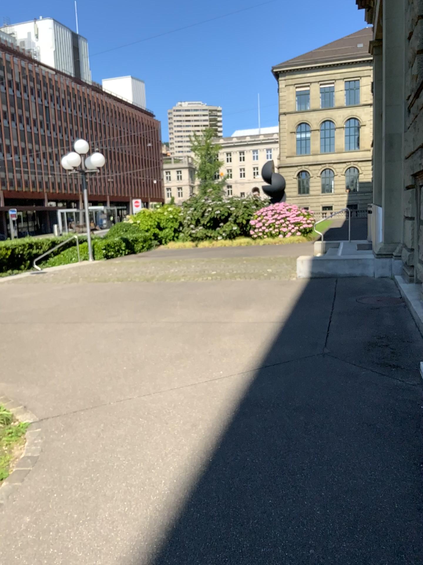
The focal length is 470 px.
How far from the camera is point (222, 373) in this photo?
4332 millimetres

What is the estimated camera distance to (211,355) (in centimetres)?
483

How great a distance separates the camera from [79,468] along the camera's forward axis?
9.34 ft

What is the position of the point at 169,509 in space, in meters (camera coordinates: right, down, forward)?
(-0.21, 1.20, 2.43)

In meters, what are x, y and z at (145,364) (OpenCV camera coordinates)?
(-0.64, 0.86, 4.61)

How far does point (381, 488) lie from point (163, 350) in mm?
2873

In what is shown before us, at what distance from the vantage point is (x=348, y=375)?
13.3ft

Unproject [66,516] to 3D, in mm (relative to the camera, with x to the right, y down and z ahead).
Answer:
(-737, 1223, 2412)

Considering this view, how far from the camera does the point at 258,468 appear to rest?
2760mm

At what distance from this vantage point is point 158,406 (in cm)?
369

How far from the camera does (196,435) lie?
10.5 ft

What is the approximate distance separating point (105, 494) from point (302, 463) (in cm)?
113

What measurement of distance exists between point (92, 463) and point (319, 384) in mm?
1941

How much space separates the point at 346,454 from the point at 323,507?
21.3 inches

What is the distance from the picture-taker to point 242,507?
2.41 metres

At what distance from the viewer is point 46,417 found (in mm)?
3529
